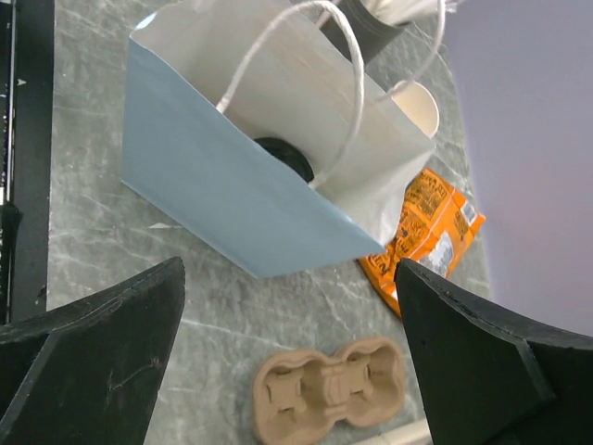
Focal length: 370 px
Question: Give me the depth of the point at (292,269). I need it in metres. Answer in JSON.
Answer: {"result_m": 0.389}

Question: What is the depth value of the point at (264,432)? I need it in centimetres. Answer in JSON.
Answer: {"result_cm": 39.9}

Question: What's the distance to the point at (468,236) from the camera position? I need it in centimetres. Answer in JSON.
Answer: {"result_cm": 66.0}

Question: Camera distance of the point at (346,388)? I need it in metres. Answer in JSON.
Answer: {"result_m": 0.453}

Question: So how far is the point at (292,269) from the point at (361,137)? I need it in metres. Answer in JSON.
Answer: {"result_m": 0.153}

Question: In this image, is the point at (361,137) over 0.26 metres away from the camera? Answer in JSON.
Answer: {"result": true}

